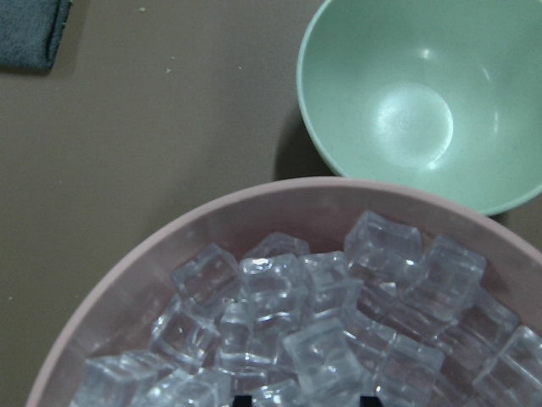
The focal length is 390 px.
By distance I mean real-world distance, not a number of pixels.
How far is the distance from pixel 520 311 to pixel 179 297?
13.1 centimetres

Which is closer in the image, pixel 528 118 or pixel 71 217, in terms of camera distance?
pixel 528 118

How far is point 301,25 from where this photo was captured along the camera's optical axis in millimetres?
258

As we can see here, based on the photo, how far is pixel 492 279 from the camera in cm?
14.3

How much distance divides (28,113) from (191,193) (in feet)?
0.40

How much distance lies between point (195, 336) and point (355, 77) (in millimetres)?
167

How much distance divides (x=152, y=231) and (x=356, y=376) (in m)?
0.14

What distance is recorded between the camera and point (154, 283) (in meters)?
0.15

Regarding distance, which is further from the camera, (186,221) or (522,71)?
(522,71)

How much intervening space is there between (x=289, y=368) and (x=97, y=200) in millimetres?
154

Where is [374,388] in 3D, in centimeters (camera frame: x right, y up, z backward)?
(4.1, -7.5, -15.7)

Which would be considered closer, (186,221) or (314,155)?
(186,221)

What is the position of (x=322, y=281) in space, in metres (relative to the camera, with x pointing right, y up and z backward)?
(0.020, -0.032, -0.159)

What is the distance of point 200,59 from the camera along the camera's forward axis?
255mm

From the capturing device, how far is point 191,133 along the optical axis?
0.24m

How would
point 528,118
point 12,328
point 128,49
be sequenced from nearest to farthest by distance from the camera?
point 528,118 < point 12,328 < point 128,49

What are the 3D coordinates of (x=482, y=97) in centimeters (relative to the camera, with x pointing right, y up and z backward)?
(12.0, 6.0, -22.4)

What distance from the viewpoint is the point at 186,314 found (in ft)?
0.54

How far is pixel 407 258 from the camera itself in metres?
0.15

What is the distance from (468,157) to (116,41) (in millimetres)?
233

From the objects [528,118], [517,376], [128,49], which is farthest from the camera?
[128,49]

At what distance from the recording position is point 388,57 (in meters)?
0.23

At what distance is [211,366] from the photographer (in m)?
0.16
